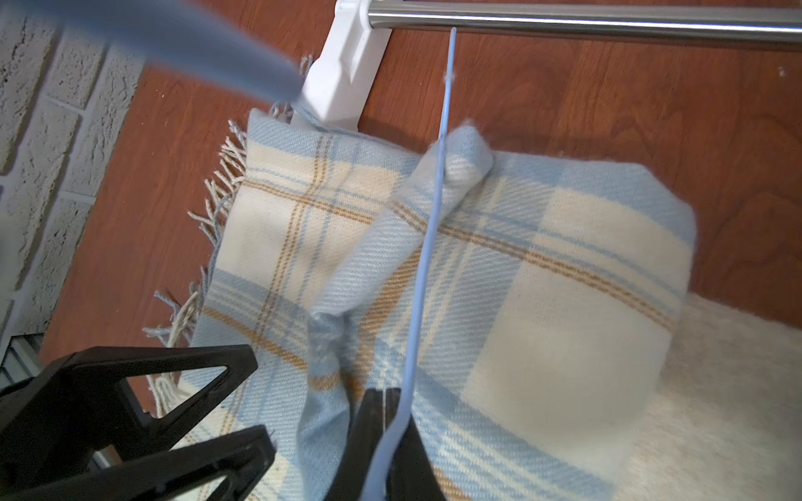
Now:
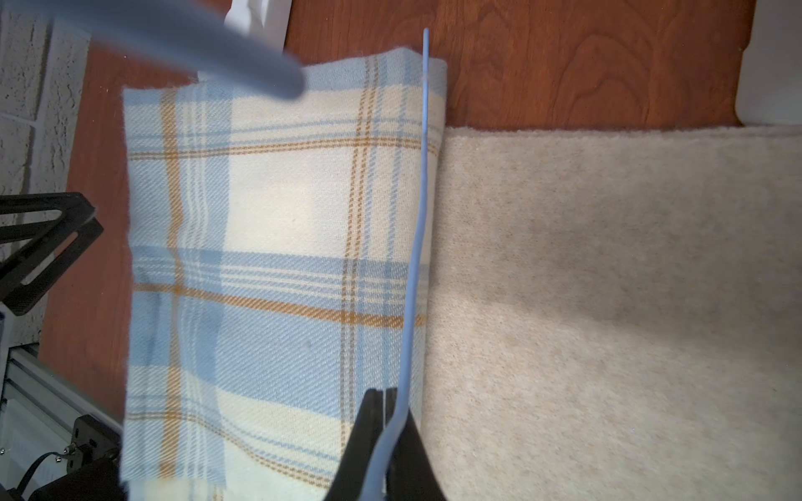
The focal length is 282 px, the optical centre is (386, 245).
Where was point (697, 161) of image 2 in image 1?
out of view
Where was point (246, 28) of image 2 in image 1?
[334, 82]
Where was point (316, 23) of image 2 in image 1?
[408, 85]
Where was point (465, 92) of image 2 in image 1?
hidden
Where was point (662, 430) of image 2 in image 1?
out of view
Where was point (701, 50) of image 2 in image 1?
out of view
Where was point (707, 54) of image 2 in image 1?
out of view
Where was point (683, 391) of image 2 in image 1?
out of view
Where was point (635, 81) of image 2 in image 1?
out of view
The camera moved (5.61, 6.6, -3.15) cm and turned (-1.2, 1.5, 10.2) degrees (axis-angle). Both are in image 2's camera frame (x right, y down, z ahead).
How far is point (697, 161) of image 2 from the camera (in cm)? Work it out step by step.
In image 1: out of view, so can't triangulate
Depth ≈ 16.0 cm
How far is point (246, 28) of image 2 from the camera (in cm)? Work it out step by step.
In image 1: (334, 82)
Lens distortion: small, but non-square pixels can throw off triangulation
Depth ≈ 24.5 cm
